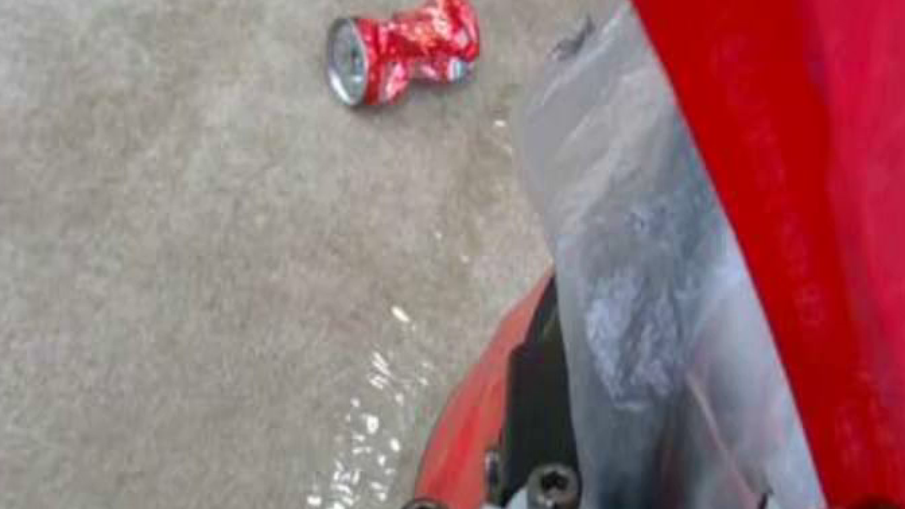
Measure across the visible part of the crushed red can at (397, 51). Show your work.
Physical size ≈ 13.7 cm
Edge pixels: (326, 72), (478, 28)
Size in the image = √((478 − 326)² + (72 − 28)²) = 158 px
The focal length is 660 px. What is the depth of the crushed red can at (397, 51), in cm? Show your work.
Depth = focal length × physical size ÷ size in the image = 660 × 13.7 ÷ 158 = 57.2 cm
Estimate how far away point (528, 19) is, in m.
0.711
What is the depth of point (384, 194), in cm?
54.0
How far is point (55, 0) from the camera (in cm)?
48.8
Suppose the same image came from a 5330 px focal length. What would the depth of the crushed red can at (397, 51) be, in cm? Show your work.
Depth = focal length × physical size ÷ size in the image = 5330 × 13.7 ÷ 158 = 462.2 cm
